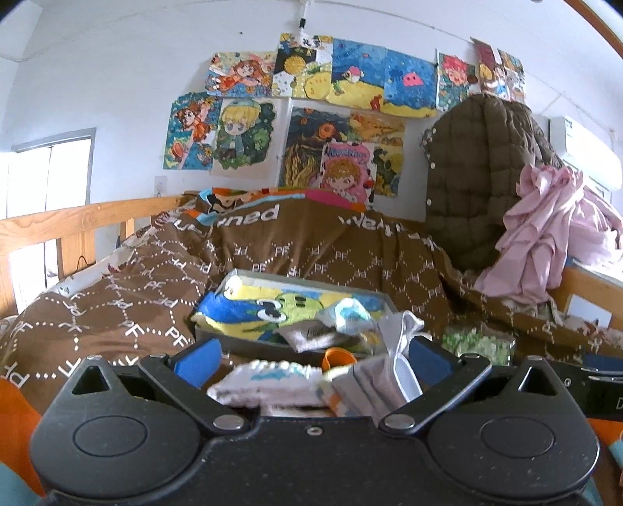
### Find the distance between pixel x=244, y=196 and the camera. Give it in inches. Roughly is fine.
~42 inches

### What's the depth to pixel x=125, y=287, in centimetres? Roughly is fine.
~42 centimetres

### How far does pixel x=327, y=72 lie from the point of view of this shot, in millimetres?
~1092 millimetres

